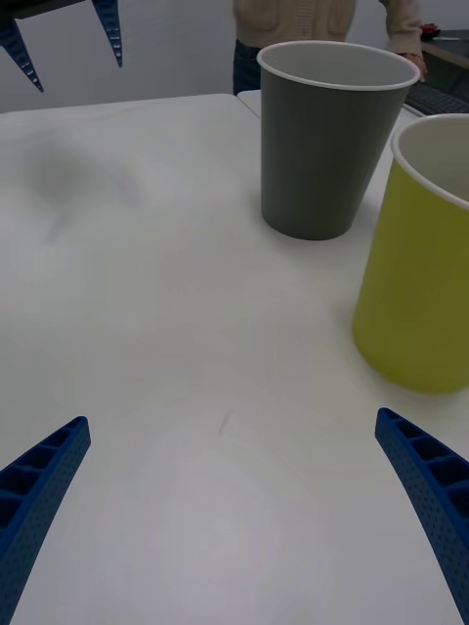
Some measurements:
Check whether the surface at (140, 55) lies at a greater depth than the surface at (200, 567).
Yes.
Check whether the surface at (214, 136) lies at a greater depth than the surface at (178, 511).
Yes.
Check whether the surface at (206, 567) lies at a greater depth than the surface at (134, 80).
No.
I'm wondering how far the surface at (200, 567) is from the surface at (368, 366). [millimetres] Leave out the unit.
267
